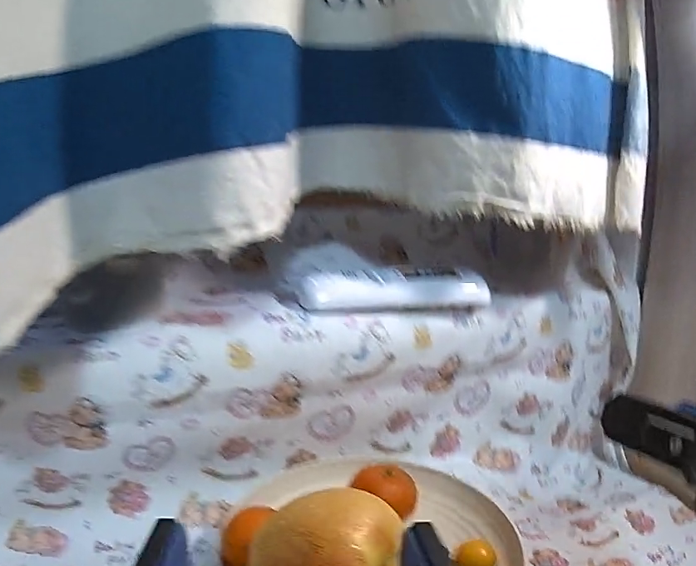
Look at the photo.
more remote of the spot at pixel (146, 320) and the spot at pixel (252, 170) = The spot at pixel (146, 320)
closer one (the spot at pixel (418, 117), the spot at pixel (434, 397)) = The spot at pixel (418, 117)
the spot at pixel (604, 86) depth = 31 cm
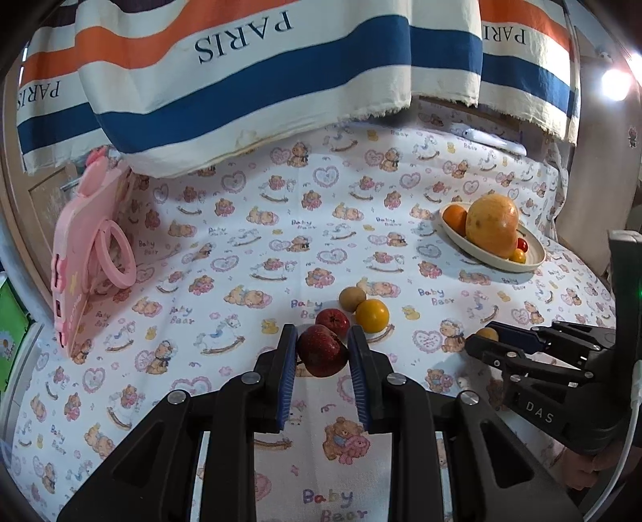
more remote of the spot at pixel (223, 175) and the spot at pixel (391, 290) = The spot at pixel (223, 175)
closer one (the spot at pixel (355, 475), the spot at pixel (214, 420)) = The spot at pixel (214, 420)
the spot at pixel (150, 158) depth = 22 cm
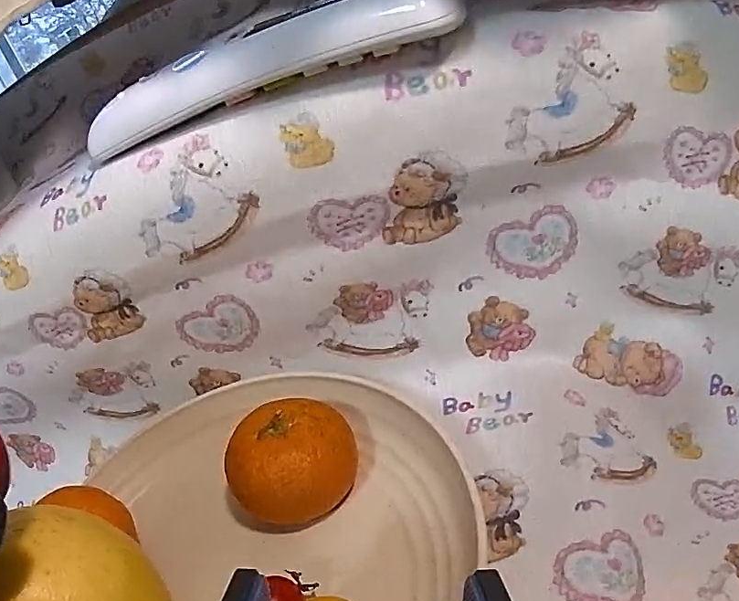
more remote of the spot at pixel (460, 156) and the spot at pixel (300, 24) = The spot at pixel (460, 156)
closer one (the spot at pixel (408, 184), the spot at pixel (96, 521)) = The spot at pixel (96, 521)
the spot at pixel (249, 523) depth = 21 cm
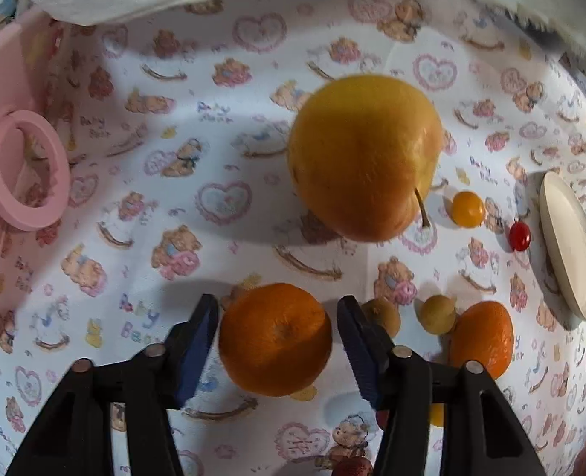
more remote of the spot at pixel (169, 187) and the spot at pixel (442, 351) = The spot at pixel (169, 187)
closer one (the spot at pixel (333, 84), the spot at pixel (408, 286)) = The spot at pixel (333, 84)
the spot at pixel (356, 174) depth = 10 cm
